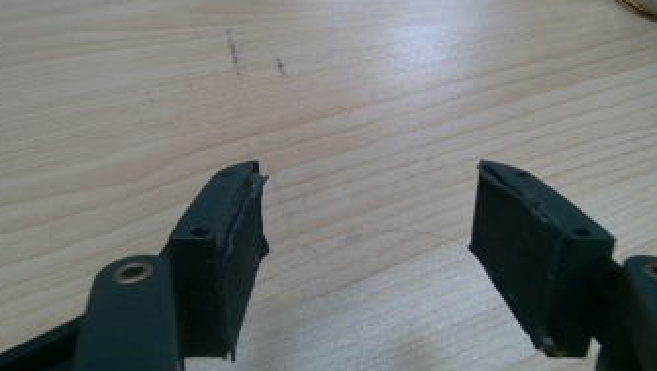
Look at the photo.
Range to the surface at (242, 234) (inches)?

3.3 in

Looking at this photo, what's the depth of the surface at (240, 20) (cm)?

23.5 cm

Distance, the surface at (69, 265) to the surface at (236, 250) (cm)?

9.8 cm

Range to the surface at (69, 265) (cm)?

14.5 cm

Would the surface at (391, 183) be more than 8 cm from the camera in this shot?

Yes

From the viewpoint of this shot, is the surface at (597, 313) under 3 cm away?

No

